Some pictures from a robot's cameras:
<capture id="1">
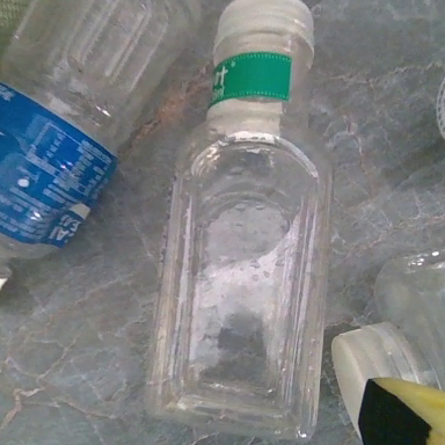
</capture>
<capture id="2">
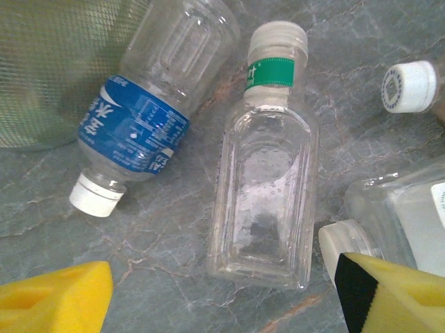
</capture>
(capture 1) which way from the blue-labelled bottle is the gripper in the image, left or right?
right
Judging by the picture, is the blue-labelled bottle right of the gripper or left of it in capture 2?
left
